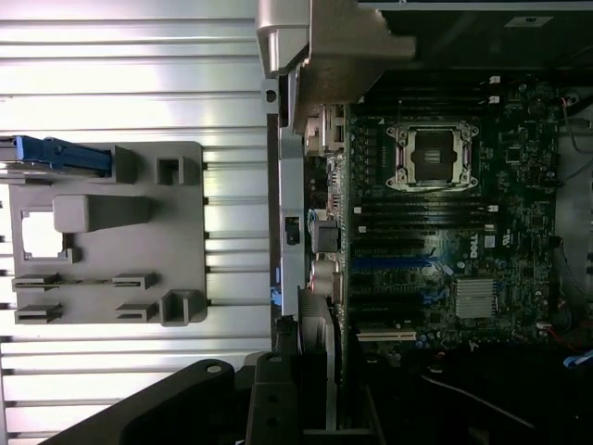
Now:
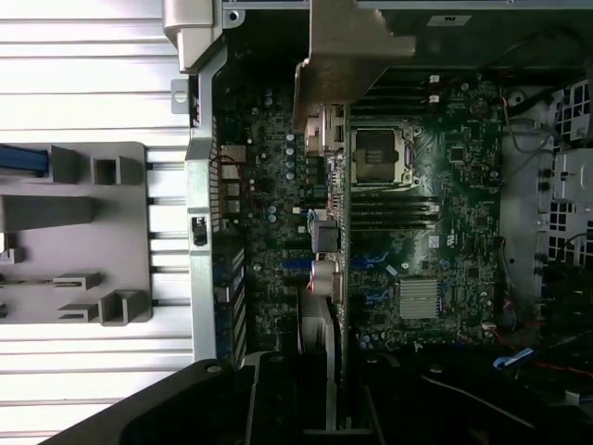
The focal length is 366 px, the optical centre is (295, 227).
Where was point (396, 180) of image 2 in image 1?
[454, 180]
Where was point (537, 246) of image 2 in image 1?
[589, 245]
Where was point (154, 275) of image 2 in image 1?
[208, 275]
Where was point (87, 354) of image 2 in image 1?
[141, 354]
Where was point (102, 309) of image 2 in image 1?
[163, 308]
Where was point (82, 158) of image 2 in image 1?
[140, 158]
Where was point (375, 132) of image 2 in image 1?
[434, 132]
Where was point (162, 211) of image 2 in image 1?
[217, 211]
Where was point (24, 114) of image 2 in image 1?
[81, 114]
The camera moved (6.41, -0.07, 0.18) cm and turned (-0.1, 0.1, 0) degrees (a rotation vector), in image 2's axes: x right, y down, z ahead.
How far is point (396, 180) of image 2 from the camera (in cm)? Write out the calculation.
Same point in image 1: (454, 180)
Lens distortion: small
Without the rotation = (454, 180) rotated by (0.1, -0.1, 0) degrees = (453, 179)
Disparity in x = 453 - 396 = 57 px
Pixels from centre = 453 - 295 = 158 px
Depth = (focal length * move right - pixels from centre * move ahead) / disparity = (366 * 6.41 - 158 * 0.18) / 57 = (2346.06 - 28.44) / 57 = 2317.62 / 57 = 40.7 cm
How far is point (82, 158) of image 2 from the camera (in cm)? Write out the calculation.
Same point in image 1: (140, 158)
Lens distortion: small
Without the rotation = (140, 158) rotated by (0.1, -0.1, 0) degrees = (139, 157)
Disparity in x = 139 - 82 = 57 px
Pixels from centre = 139 - 295 = -156 px
Depth = (focal length * move right - pixels from centre * move ahead) / disparity = (366 * 6.41 - (-156) * 0.18) / 57 = (2346.06 - (-28.08)) / 57 = 2374.14 / 57 = 41.7 cm
